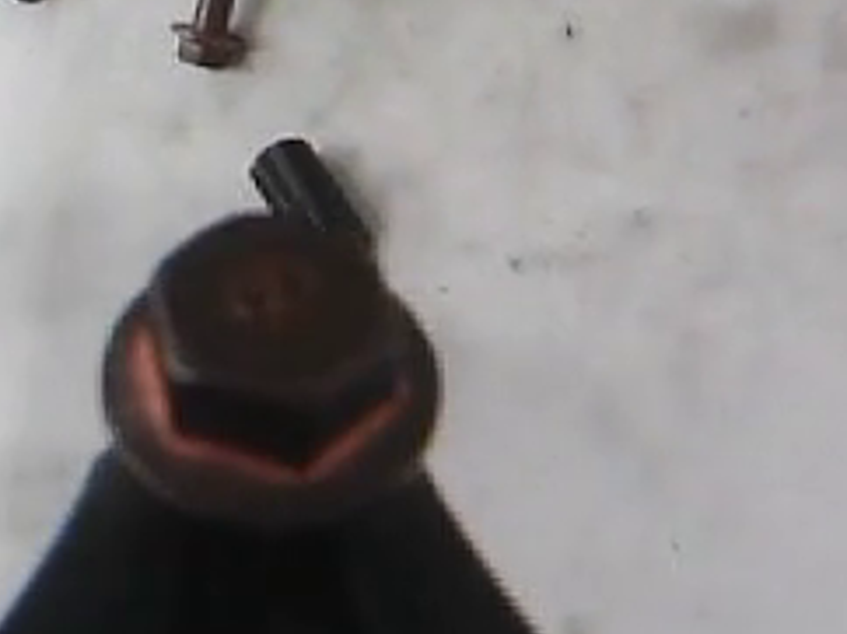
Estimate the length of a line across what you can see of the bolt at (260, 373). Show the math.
Physical size ≈ 1.9 cm
Opposite edges: (182, 241), (344, 516)
Size in pixels = √((344 - 182)² + (516 - 241)²) = 319 px
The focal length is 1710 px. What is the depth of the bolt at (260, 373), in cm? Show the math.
Distance from the camera = focal length · physical size / size in pixels = 1710 · 1.9 / 319 = 10.2 cm
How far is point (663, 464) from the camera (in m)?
0.360
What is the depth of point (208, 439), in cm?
10.0
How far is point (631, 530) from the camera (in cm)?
36.2
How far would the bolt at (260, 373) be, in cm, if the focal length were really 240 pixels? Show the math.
Distance from the camera = focal length · physical size / size in pixels = 240 · 1.9 / 319 = 1.4 cm
